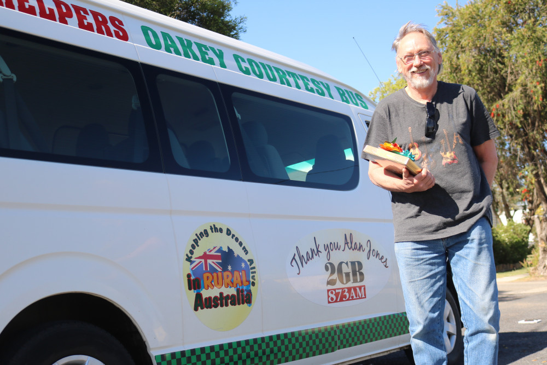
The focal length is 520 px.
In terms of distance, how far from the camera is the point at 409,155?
238 centimetres

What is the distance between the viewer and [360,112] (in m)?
4.33

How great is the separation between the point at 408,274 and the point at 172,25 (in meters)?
1.92

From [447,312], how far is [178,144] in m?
2.69

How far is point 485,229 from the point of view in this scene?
7.60 ft

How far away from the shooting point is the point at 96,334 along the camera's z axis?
2201 millimetres

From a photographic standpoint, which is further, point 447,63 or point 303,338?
point 447,63

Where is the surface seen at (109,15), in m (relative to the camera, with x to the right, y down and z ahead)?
(-0.85, -0.87, 2.68)

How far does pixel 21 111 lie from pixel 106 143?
0.39m

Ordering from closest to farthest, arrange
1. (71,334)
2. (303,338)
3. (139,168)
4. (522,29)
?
(71,334) → (139,168) → (303,338) → (522,29)

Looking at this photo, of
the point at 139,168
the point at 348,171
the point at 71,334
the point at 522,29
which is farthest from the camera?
the point at 522,29

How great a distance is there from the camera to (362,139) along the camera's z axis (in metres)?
4.14

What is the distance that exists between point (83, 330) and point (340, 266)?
1.79 m

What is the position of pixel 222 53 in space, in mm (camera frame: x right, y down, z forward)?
(-319, -810, 3258)

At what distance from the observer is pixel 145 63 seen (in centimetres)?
272

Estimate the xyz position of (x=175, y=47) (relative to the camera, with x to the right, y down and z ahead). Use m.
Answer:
(-0.56, -0.77, 2.96)

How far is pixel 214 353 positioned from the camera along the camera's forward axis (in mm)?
2580

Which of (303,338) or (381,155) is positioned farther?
(303,338)

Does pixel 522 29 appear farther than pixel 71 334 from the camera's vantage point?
Yes

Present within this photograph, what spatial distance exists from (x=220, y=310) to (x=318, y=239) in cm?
93

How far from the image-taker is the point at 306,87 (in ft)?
12.5

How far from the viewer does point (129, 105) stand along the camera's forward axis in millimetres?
2613

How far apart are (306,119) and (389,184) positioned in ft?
4.82
